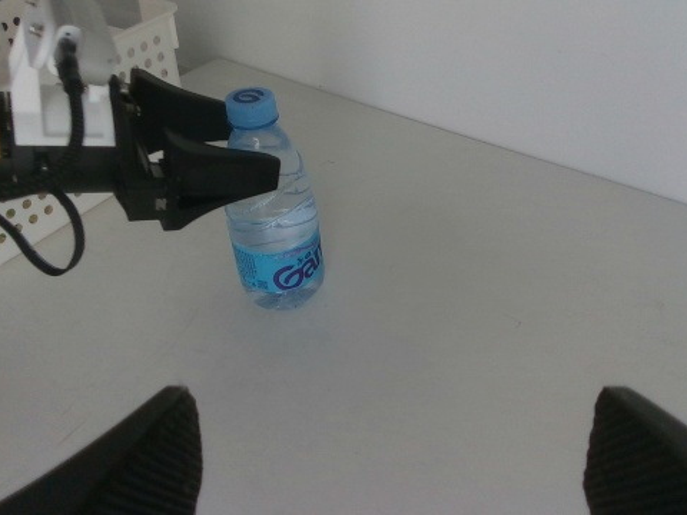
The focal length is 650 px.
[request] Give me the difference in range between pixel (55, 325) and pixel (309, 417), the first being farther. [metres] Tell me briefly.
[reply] It's 0.084 m farther away.
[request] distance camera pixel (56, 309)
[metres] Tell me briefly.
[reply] 0.506 m from the camera.
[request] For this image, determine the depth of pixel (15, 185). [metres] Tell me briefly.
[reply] 0.319 m or so.
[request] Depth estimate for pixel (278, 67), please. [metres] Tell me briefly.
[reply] Close to 0.803 m.
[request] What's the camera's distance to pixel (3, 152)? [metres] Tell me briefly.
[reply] Approximately 0.312 m.
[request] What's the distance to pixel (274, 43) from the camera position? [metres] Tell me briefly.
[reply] About 0.780 m from the camera.
